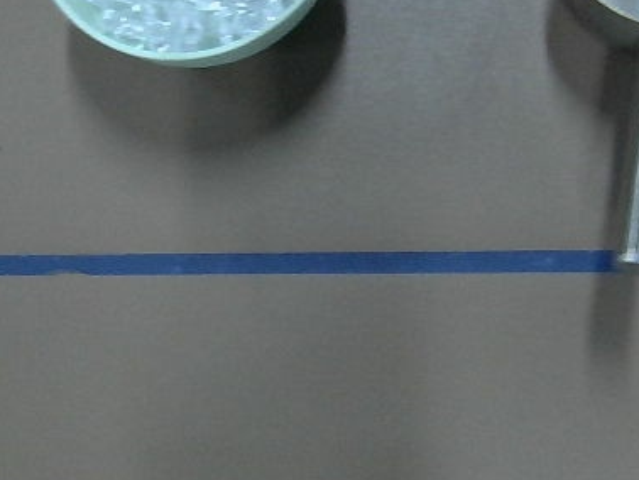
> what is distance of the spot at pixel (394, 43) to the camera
15 in
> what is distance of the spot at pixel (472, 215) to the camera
14 in
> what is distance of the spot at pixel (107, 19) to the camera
14 in
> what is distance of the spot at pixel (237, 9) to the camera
14 in
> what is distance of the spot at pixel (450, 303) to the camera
14 in
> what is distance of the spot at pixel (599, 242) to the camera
14 in
